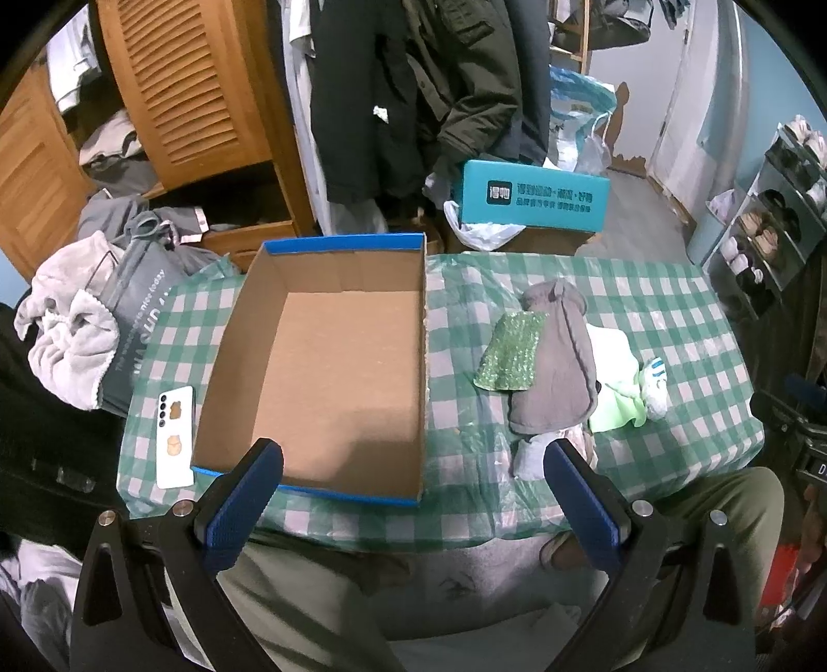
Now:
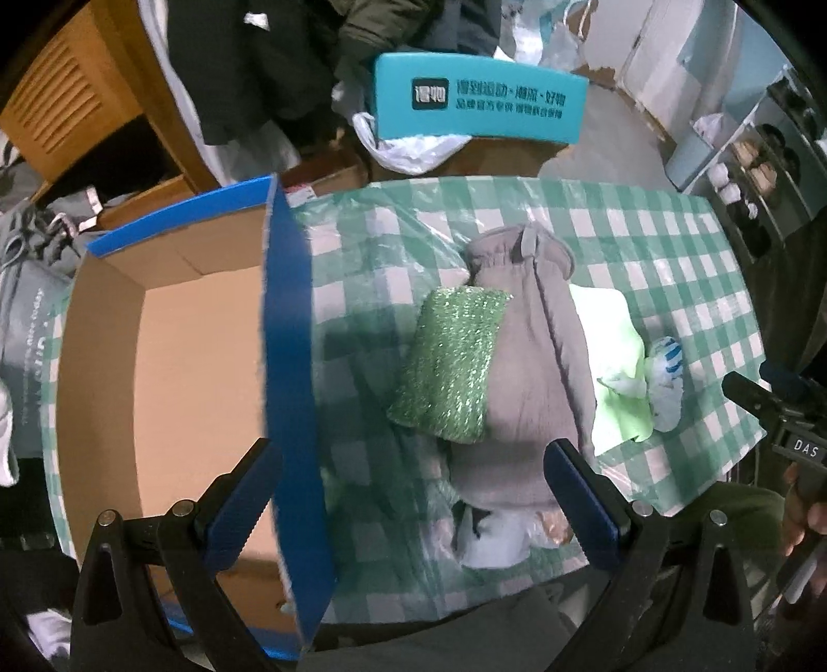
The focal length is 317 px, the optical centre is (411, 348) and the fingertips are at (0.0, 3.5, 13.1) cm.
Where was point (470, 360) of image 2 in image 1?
[525, 346]
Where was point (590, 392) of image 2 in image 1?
[594, 370]
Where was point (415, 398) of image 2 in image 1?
[491, 371]
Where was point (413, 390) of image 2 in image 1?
[490, 366]
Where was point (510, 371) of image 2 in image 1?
[547, 356]
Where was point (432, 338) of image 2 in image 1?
[503, 338]
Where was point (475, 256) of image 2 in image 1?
[527, 298]
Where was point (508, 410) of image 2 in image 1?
[546, 376]
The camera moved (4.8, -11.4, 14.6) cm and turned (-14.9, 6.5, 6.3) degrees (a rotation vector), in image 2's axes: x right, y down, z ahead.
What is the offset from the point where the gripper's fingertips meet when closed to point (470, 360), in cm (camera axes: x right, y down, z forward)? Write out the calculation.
Match in image 1: (525, 346)
Lens distortion: small
With the camera's turn undone = (525, 346) rotated by (14.9, -6.5, -6.3) degrees = (484, 252)
Parallax in y = 252 - 360 = -108 px
Pixels from centre = 252 - 348 = -96 px
Depth = (focal length * move down - pixels from centre * move ahead) / parallax = (317 * (-11.4) - (-96) * 14.6) / (-108) = (-3613.8 - (-1401.6)) / (-108) = -2212.2 / (-108) = 20.5 cm
Right of the camera = (x - centre x) * depth / focal length = (470 - 411) * 20.5 / 317 = 3.8 cm
Down from the camera = (y - centre y) * depth / focal length = (360 - 348) * 20.5 / 317 = 0.8 cm
From the fingertips = (right, down, depth) - fingertips = (3.8, 0.8, 20.5) - (0.0, 3.5, 13.1) = (3.8, -2.7, 7.4) cm
Is that point where the fingertips would close? no
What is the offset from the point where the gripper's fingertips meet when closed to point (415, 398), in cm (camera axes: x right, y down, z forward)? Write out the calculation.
Match in image 1: (491, 371)
Lens distortion: small
With the camera's turn undone = (491, 371) rotated by (14.9, -6.5, -6.3) degrees = (452, 281)
Parallax in y = 281 - 398 = -117 px
Pixels from centre = 281 - 348 = -67 px
Depth = (focal length * move down - pixels from centre * move ahead) / parallax = (317 * (-11.4) - (-67) * 14.6) / (-117) = (-3613.8 - (-978.2)) / (-117) = -2635.6 / (-117) = 22.5 cm
Right of the camera = (x - centre x) * depth / focal length = (415 - 411) * 22.5 / 317 = 0.3 cm
Down from the camera = (y - centre y) * depth / focal length = (398 - 348) * 22.5 / 317 = 3.5 cm
From the fingertips = (right, down, depth) - fingertips = (0.3, 3.5, 22.5) - (0.0, 3.5, 13.1) = (0.3, 0.0, 9.4) cm
Is that point where the fingertips would close? no
